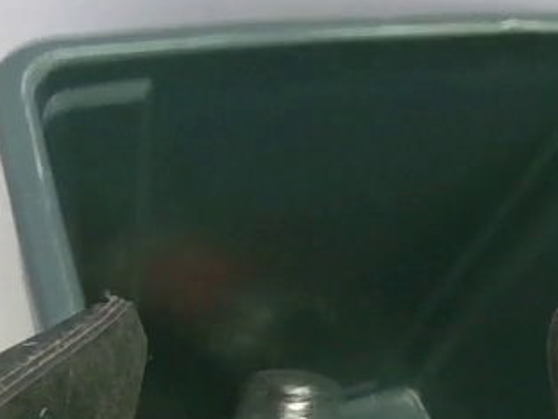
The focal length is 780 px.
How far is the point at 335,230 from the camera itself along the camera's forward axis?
37.4cm

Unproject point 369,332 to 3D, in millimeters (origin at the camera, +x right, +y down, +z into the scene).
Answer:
(59, 80, 499)

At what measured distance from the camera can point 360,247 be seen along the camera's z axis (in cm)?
40.0

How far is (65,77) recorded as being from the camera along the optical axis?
0.240 m

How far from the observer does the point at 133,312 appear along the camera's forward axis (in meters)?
0.153

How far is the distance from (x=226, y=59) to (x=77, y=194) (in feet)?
0.228

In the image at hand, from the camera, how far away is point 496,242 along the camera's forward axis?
0.450 m

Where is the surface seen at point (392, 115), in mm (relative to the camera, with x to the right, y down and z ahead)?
(48, -39, 320)

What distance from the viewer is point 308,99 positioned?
0.292 metres

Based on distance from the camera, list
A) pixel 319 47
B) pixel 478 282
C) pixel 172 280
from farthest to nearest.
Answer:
pixel 478 282 → pixel 172 280 → pixel 319 47

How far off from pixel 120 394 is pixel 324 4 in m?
0.194

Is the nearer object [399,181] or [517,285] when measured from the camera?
[399,181]

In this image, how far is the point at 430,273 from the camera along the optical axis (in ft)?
1.504

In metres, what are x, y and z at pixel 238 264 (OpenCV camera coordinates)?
(-0.018, 0.026, 0.366)

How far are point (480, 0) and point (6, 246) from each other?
0.238 meters

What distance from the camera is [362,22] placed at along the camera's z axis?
284 millimetres

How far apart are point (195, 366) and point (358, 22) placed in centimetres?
22.7

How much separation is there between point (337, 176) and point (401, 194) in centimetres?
4.8

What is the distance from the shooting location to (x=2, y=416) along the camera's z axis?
0.100 meters

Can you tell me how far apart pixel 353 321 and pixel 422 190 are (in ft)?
0.416

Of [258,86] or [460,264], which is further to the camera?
[460,264]

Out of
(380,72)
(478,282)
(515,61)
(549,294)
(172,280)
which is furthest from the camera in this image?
(478,282)

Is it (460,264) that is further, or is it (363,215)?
(460,264)
